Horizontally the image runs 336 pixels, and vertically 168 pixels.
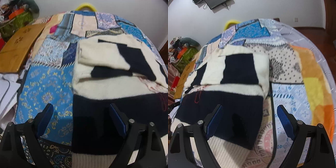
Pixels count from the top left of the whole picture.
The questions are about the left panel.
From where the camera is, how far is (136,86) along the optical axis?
14.3 cm

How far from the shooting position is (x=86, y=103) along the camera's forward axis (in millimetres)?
141

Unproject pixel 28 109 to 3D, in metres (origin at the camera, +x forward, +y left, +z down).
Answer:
(0.160, 0.140, 0.065)

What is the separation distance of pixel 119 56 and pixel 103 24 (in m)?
0.422

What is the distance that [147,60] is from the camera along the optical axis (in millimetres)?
188

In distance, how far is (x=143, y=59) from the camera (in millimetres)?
187

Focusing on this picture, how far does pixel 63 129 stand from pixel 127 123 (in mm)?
120

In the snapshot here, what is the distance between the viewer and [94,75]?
16.4cm

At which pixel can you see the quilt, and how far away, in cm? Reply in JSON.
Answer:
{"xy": [44, 90], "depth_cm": 19.4}

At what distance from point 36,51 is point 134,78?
0.376 metres

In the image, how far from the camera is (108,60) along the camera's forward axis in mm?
175

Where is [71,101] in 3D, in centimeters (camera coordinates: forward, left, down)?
(16.5, 2.7, 3.7)

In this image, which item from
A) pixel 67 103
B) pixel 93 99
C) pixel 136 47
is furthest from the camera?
pixel 136 47

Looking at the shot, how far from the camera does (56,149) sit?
0.105 m

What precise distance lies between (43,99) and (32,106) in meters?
0.039

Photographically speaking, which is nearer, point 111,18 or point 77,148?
point 77,148

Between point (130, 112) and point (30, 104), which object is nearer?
point (130, 112)

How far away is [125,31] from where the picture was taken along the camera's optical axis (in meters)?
0.359
